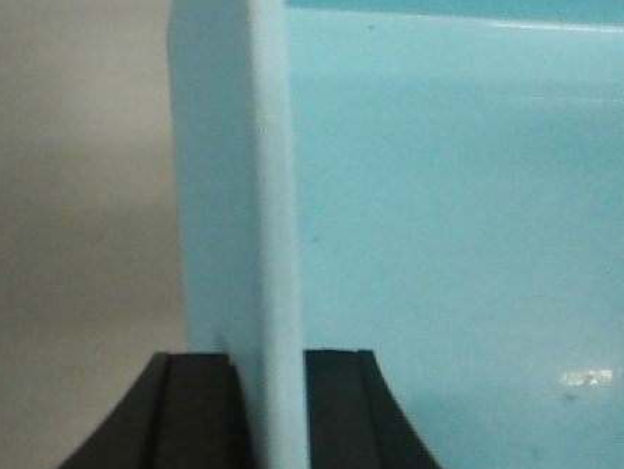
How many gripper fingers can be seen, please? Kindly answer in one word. Two
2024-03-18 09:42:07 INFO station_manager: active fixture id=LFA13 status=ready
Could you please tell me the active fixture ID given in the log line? LFA13
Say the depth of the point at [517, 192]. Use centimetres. 20.2
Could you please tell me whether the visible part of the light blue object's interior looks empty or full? It looks empty
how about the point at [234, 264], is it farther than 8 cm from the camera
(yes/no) yes
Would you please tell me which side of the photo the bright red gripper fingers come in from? The gripper fingers are black rather than red, and they come in from the bottom.
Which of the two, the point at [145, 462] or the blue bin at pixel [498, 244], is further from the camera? blue bin at pixel [498, 244]
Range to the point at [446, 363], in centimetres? 18.2
